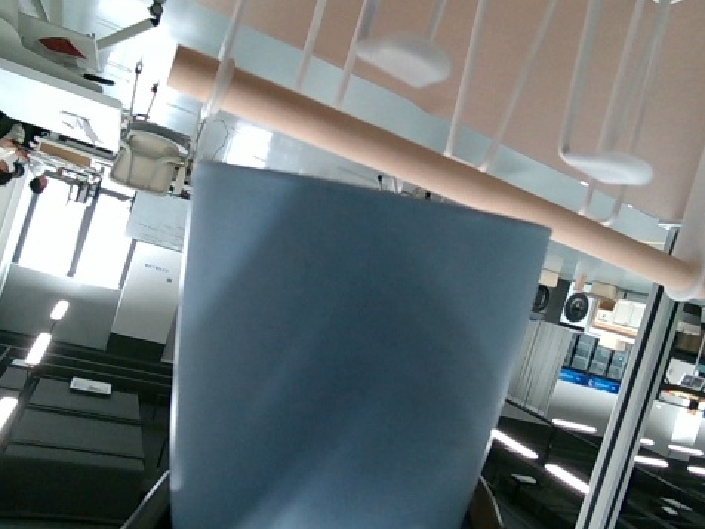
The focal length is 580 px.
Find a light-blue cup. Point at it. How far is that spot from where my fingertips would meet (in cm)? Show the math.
Where the fingertips would meet: pixel (324, 491), depth ≈ 16.4 cm
Light-blue cup: pixel (353, 319), depth ≈ 9.9 cm
Ahead = object depth - fingertip depth = 9.9 - 16.4 = -6.5 cm
Right of the fingertips ≈ 0.9 cm
Down from the fingertips ≈ -5.5 cm
Total distance = √(ahead² + right² + down²) = √((-6.5)² + 0.9² + (-5.5)²) = 8.6 cm
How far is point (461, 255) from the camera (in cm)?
9.8
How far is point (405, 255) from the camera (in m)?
0.096
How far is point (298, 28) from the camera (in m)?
0.549
